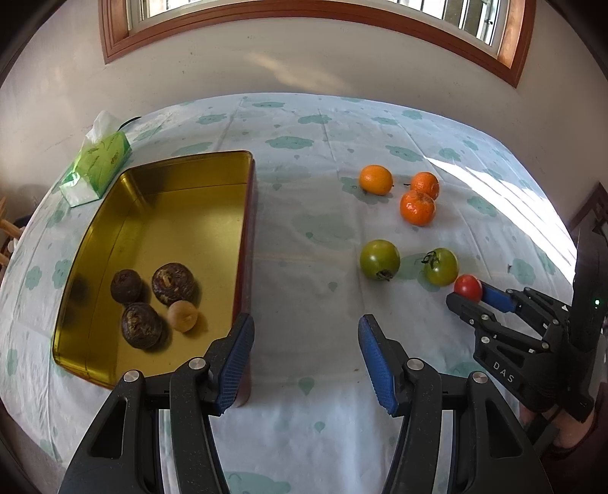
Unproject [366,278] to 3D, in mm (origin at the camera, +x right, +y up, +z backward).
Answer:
(55, -19, -204)

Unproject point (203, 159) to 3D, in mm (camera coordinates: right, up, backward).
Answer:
(-111, 108, -223)

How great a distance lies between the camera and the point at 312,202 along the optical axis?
0.831 ft

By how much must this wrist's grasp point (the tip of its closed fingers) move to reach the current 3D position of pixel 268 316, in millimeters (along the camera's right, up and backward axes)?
(-29, -13, -51)

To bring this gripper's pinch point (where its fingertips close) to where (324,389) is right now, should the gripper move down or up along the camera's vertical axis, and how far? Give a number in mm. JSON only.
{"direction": "down", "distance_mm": 62}

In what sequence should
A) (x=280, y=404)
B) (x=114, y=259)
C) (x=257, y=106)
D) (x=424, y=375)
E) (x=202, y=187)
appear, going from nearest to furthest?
(x=424, y=375) < (x=280, y=404) < (x=114, y=259) < (x=202, y=187) < (x=257, y=106)

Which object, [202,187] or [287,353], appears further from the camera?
[202,187]

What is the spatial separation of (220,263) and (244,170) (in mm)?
109

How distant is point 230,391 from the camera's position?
0.073m

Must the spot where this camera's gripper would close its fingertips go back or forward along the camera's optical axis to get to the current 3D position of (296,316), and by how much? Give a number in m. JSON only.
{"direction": "forward", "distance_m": 0.052}

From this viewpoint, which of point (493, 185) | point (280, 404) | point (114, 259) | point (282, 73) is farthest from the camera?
point (282, 73)

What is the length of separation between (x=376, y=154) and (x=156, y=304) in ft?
1.138

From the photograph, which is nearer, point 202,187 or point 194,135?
point 202,187

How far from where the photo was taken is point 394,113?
0.440m

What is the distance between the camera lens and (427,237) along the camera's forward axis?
23.7 cm

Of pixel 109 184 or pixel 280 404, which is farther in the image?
pixel 109 184

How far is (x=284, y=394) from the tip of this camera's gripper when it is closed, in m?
0.069

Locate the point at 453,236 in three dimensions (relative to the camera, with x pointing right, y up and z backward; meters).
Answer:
(0.179, 0.025, -0.241)

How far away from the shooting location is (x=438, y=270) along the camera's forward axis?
185 mm

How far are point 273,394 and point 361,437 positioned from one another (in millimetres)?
74

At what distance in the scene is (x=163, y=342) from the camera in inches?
6.33

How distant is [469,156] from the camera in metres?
0.373

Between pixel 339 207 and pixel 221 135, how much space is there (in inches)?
9.75

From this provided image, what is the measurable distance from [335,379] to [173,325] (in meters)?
0.129

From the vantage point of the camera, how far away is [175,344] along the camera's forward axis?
0.162m

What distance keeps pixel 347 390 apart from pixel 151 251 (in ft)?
0.742

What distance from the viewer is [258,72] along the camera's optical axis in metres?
0.548
